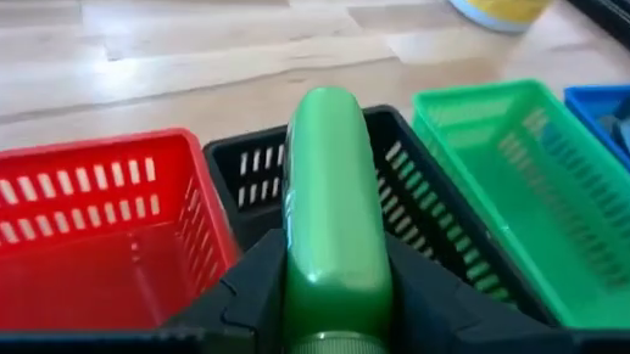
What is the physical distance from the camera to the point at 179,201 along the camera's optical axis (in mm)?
208

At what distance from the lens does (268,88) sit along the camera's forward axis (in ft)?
1.095

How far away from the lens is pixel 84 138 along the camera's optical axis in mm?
248

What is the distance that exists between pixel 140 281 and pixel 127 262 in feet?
0.044

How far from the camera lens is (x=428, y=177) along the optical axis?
0.218 metres

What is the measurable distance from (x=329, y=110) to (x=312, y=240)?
0.043 m

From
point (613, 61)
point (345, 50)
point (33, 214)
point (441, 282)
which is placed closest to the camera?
point (441, 282)

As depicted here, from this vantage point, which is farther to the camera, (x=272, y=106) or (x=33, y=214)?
(x=272, y=106)

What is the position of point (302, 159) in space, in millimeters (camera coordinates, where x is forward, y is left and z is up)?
(101, 3, 4)

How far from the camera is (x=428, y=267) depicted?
3.28 inches

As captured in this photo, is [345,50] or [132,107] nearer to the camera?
[132,107]

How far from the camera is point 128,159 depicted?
0.177 metres

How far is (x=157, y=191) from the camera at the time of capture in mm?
199

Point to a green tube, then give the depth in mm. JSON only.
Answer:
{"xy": [332, 236], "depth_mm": 83}

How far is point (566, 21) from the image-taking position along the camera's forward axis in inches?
22.50

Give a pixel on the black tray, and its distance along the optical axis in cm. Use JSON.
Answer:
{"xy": [433, 219], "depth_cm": 22.0}

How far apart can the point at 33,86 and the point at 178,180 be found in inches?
5.73

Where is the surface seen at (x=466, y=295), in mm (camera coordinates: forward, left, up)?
(71, -26, -21)

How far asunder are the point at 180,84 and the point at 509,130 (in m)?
0.253
